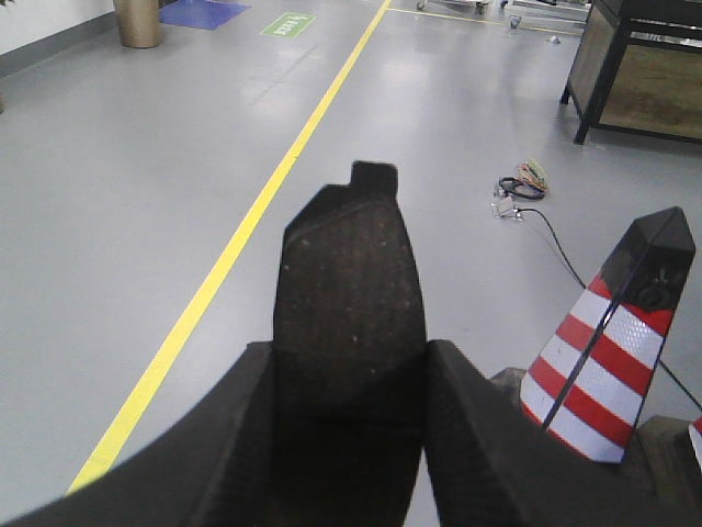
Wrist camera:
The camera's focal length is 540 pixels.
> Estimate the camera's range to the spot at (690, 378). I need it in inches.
In this image, the depth of the spot at (690, 378) is roughly 61.3 in.
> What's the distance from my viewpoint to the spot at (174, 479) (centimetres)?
The spot at (174, 479) sits 7.0 cm from the camera.
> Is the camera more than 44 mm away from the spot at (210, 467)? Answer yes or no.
yes
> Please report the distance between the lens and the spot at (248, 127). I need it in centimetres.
The depth of the spot at (248, 127) is 262.9 cm.
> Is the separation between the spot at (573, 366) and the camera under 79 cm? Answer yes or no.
no
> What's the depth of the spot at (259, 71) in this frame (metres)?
The camera is separated from the spot at (259, 71) by 3.305 m.
